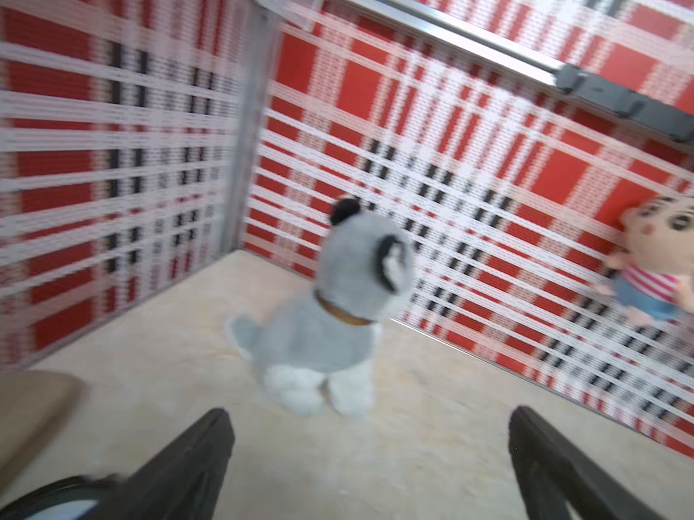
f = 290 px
i need the depth for pixel <96, 23>
=> roughly 28.7 cm
Tell me the distance from the viewpoint to pixel <587, 485>.
=> roughly 5.9 cm
Camera distance of pixel <467, 326>?
=> roughly 60.6 cm
Does the camera see pixel <551, 262> from a shorter distance than pixel <611, 127>?
=> no
Distance of pixel <602, 116> from the lens?
=> roughly 41.2 cm
How much is the distance from pixel <602, 116> to pixel <467, 326>?
=> roughly 40.8 cm
